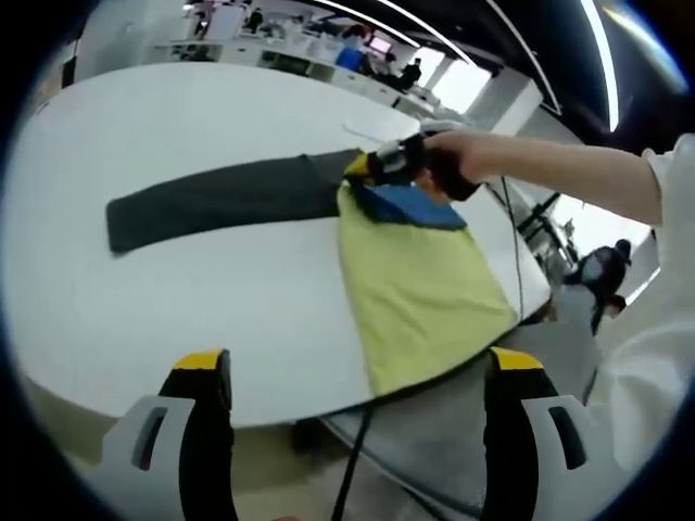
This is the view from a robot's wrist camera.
The garment at (418, 282) and the dark sleeve at (217, 200): which is further from the camera?
The garment

The spot at (294, 181) and the spot at (378, 301): which of them is farther from the lens?
The spot at (294, 181)

What's the range from the camera to the spot at (277, 91) (inches)? A rough figure will do. Spell it out.
Twenty-two inches

What's the range from the camera to the spot at (366, 226) (inches)? A rough figure will do. Spell it out.
Thirteen inches

